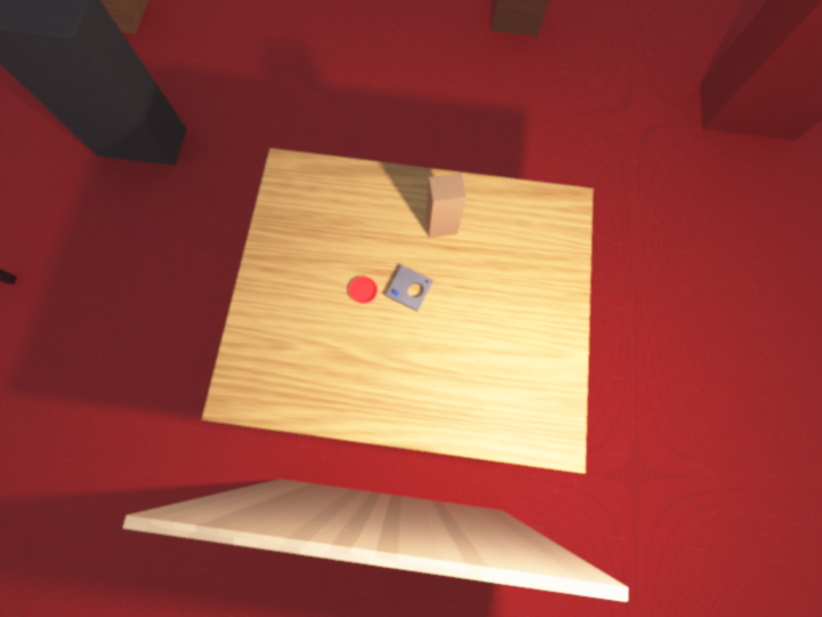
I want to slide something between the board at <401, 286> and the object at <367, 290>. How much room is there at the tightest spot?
roughly 2.1cm
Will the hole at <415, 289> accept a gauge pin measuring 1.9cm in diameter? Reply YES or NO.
YES
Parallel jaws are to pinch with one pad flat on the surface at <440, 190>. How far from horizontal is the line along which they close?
roughly 90 degrees
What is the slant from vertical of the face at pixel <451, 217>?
roughly 0 degrees
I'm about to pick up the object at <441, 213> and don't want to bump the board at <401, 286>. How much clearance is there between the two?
roughly 9.8cm
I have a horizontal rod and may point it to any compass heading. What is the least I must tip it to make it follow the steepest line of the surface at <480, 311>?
roughly 0 degrees
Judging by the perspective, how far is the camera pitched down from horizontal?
roughly 74 degrees
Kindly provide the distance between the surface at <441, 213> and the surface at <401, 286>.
roughly 19.1cm
